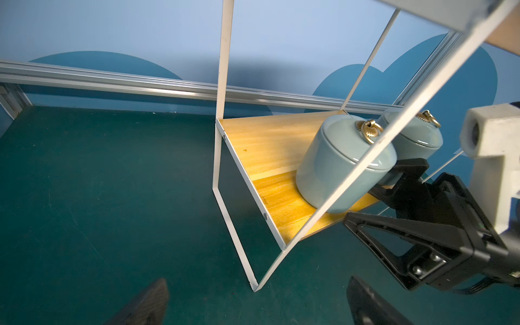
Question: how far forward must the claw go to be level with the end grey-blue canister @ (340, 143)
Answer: ~90 millimetres

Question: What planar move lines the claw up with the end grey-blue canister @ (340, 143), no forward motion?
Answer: 72 millimetres to the right and 39 millimetres up

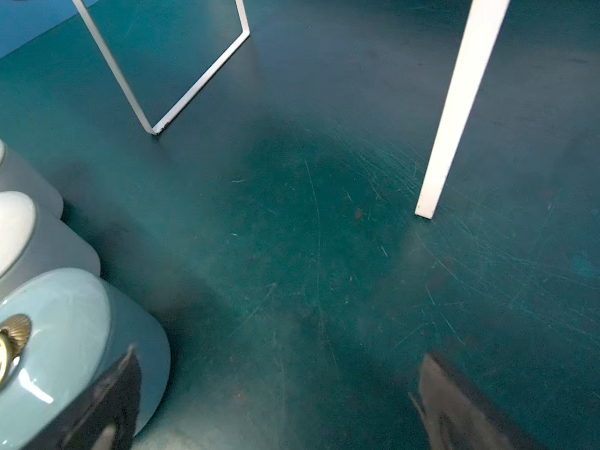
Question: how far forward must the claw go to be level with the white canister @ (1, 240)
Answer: ~93 millimetres

